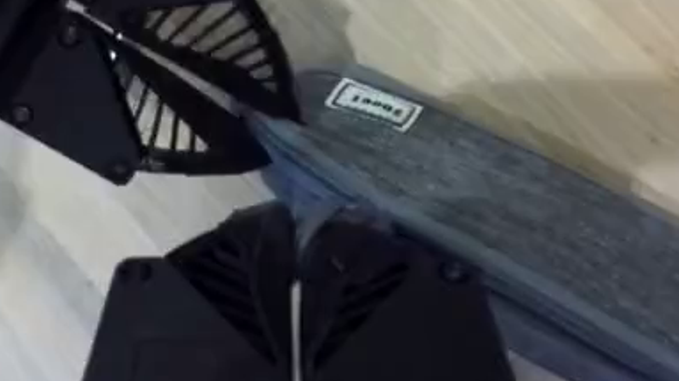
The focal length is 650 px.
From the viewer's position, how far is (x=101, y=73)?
20.4cm

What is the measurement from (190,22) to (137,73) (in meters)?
0.026

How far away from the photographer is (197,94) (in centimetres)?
23.2

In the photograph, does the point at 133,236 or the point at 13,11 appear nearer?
the point at 13,11

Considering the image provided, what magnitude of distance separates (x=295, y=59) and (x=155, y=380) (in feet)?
0.758

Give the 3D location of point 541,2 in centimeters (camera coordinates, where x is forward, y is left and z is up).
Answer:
(29.6, -9.0, 8.4)

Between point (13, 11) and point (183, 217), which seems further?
point (183, 217)

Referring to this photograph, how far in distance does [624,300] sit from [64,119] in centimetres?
18.9

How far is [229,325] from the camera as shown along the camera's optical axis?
0.421ft

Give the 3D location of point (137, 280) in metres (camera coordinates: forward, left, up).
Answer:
(0.140, 0.044, -0.020)

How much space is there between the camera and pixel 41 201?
0.362 metres

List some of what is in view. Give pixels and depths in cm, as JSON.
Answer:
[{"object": "bag", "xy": [566, 248], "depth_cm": 22.2}]

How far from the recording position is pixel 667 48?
0.288 m

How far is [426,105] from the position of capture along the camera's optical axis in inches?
10.84

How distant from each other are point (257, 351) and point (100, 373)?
0.029 metres

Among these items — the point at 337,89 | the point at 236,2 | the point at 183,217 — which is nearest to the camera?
the point at 236,2

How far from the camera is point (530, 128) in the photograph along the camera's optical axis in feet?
0.992

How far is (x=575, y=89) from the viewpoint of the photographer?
29.7cm
